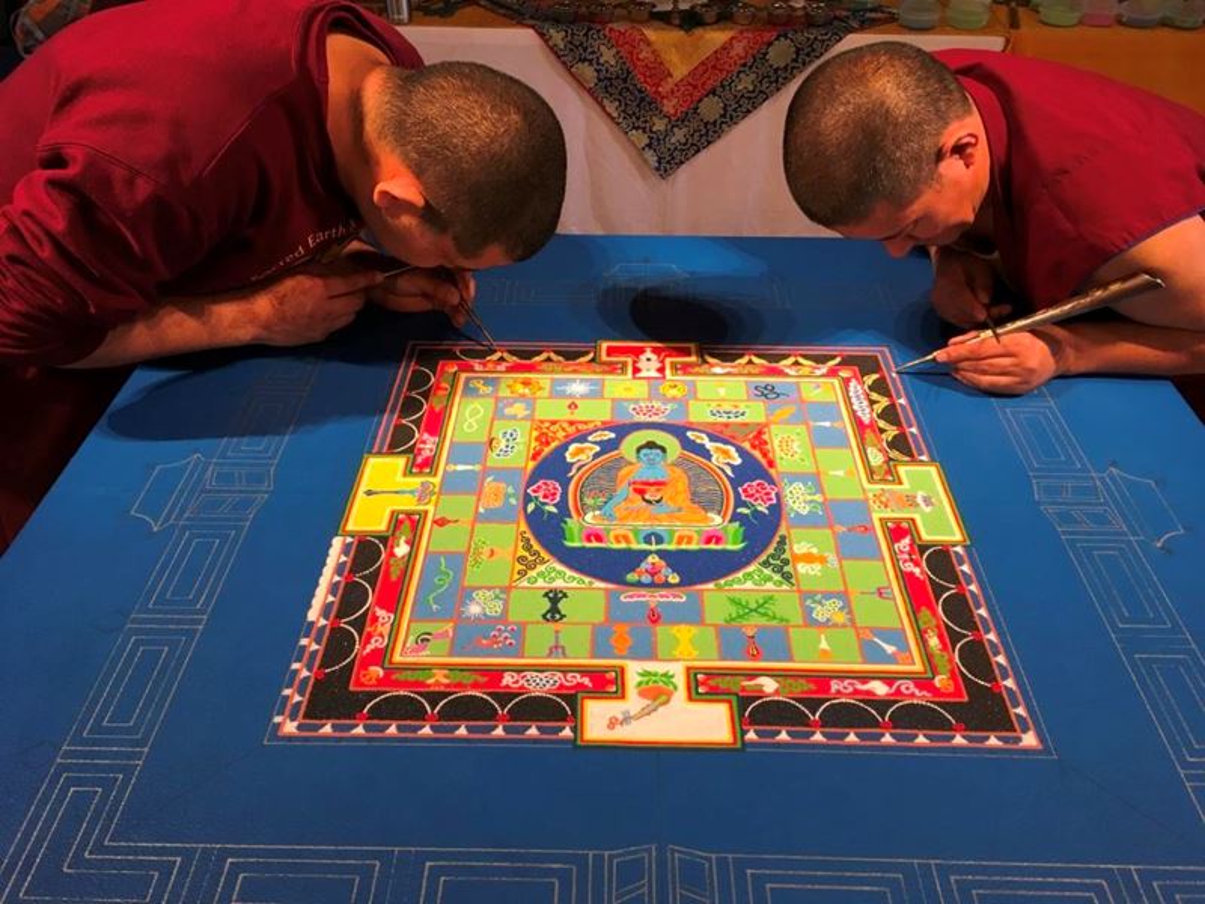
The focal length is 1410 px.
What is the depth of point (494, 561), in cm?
147.6
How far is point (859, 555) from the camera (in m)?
1.487
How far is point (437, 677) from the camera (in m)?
1.363
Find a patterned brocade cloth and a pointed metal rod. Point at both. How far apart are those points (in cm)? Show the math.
Patterned brocade cloth: at (689, 76), depth ≈ 247.6 cm
Pointed metal rod: at (1064, 309), depth ≈ 166.9 cm
Gap across the image ≈ 63.1 cm
Depth gap = 247.6 − 166.9 = 80.7 cm
Distance = √(gap across the image² + depth gap²) = √(63.1² + 80.7²) = 102.4 cm
